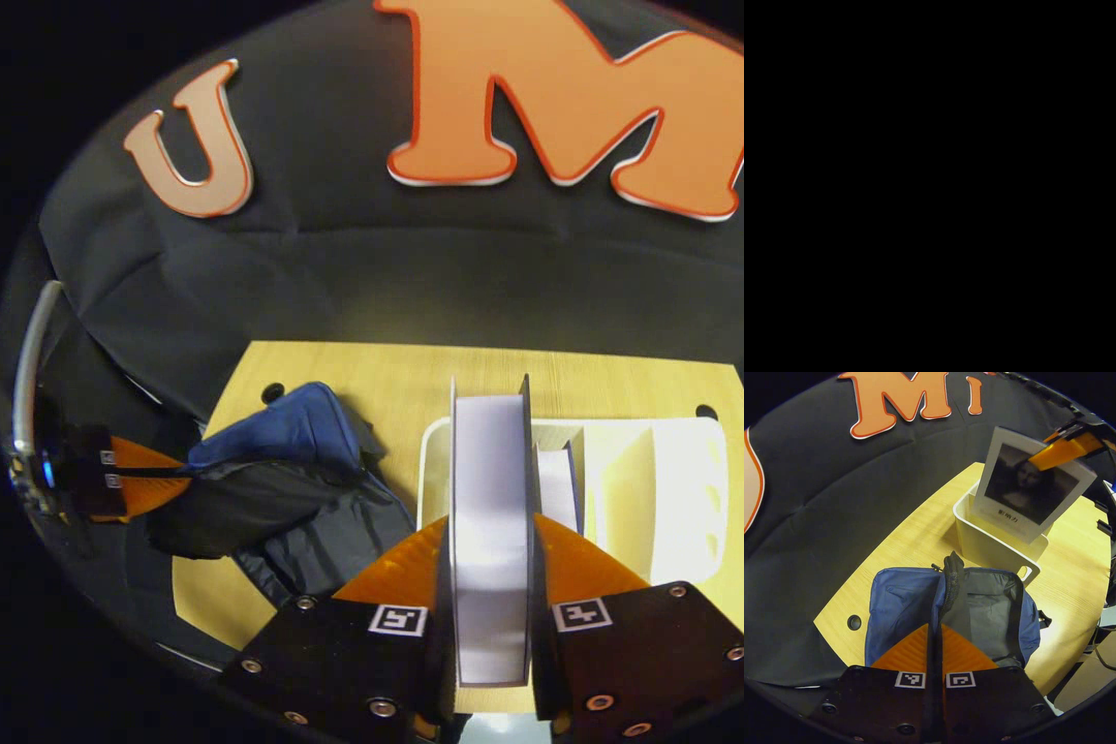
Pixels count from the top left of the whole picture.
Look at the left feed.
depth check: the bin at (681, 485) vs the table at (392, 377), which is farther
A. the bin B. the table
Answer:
B
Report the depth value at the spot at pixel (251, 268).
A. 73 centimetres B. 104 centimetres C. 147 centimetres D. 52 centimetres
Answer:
D
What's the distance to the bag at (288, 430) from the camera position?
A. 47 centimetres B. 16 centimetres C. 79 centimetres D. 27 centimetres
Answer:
A
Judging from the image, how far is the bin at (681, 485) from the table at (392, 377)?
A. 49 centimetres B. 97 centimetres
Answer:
A
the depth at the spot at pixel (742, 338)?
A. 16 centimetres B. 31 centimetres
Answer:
B
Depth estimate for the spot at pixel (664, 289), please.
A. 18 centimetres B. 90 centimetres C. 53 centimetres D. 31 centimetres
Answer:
D
